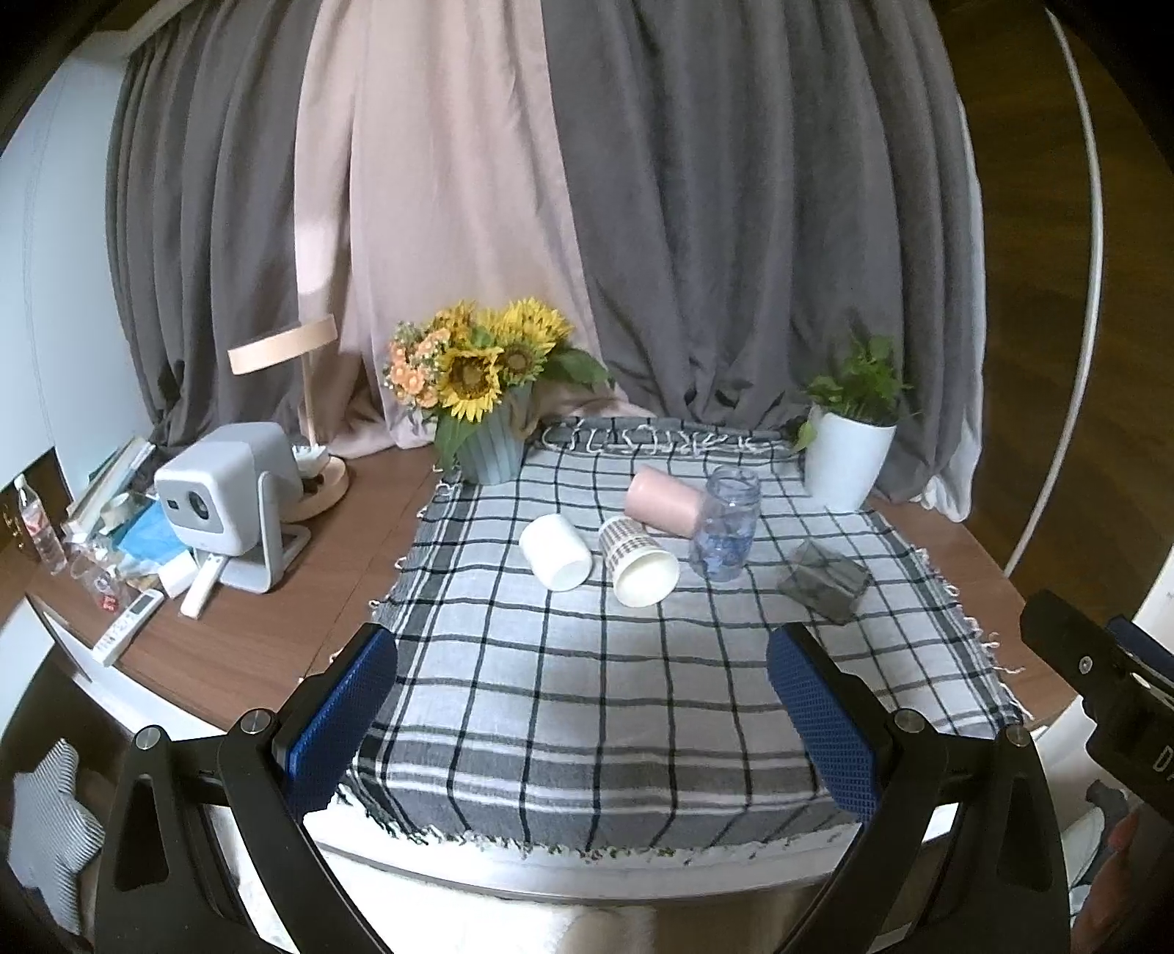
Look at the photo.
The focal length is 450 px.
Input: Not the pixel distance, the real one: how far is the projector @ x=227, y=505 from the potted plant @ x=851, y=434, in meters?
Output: Looks like 0.794 meters.
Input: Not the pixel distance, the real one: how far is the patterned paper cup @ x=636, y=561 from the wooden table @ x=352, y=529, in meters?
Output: Looks like 0.417 meters.
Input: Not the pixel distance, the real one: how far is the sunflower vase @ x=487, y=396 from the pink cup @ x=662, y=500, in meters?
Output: Looks like 0.250 meters.
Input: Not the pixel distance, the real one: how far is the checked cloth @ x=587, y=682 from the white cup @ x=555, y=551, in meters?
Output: Looks like 0.144 meters.
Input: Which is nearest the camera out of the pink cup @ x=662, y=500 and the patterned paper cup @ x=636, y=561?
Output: I'd say the patterned paper cup.
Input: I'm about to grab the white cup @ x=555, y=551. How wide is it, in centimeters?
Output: It's about 6.5 centimeters across.
